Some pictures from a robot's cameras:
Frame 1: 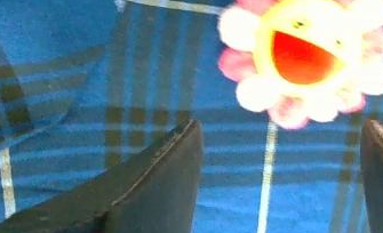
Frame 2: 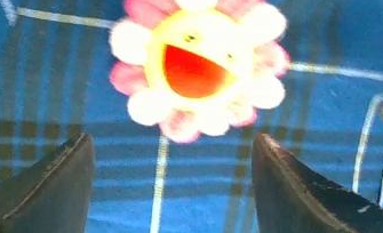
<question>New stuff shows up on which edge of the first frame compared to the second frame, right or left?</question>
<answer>left</answer>
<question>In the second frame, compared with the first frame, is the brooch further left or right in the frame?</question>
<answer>left</answer>
